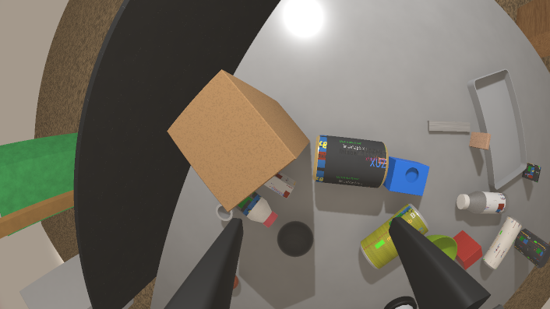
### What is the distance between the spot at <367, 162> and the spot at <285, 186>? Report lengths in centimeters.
13

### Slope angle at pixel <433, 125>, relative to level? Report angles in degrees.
2

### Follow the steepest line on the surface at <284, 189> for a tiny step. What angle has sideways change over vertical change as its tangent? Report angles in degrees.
89

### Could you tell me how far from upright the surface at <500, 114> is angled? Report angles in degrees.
90

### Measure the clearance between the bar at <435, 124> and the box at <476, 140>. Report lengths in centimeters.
1

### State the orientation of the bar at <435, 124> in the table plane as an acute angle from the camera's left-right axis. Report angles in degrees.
5

